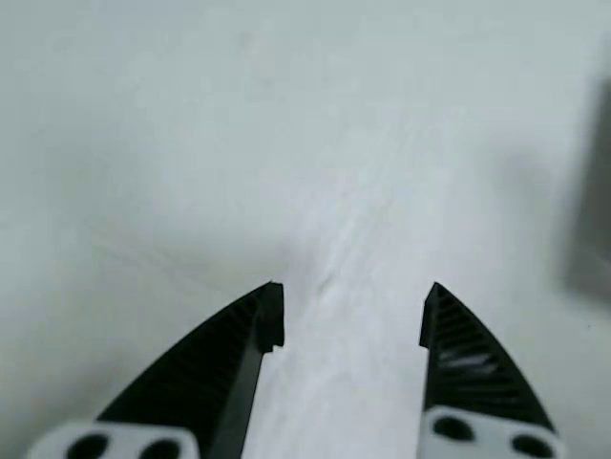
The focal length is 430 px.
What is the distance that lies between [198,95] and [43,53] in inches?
3.99

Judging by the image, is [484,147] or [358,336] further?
[484,147]

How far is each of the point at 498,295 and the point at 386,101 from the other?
12.5 centimetres

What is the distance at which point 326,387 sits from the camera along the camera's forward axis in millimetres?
175

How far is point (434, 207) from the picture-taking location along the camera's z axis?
21.9cm

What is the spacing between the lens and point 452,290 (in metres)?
0.20

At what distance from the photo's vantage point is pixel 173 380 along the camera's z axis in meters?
0.09

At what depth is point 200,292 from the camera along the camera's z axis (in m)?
0.19

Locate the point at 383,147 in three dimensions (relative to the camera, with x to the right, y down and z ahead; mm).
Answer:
(42, -45, 236)

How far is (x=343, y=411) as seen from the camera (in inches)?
6.75

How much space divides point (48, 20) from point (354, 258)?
0.25 meters

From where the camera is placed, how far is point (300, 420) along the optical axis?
0.17 meters

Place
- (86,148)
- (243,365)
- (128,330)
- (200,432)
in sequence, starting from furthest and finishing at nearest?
1. (86,148)
2. (128,330)
3. (243,365)
4. (200,432)

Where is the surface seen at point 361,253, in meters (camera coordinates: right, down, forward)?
(0.026, 0.012, 0.204)

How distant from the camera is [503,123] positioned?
24.8 cm

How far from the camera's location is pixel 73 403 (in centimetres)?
16.9

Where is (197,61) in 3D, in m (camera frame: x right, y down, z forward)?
(-0.066, -0.101, 0.260)

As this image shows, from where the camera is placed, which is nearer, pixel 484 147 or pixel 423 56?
pixel 484 147

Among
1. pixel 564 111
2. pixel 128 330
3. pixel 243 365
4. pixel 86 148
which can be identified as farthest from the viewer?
pixel 564 111

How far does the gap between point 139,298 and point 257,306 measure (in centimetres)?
9.3

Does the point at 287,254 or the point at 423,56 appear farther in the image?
the point at 423,56

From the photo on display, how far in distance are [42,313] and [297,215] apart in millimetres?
120

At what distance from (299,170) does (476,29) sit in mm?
166
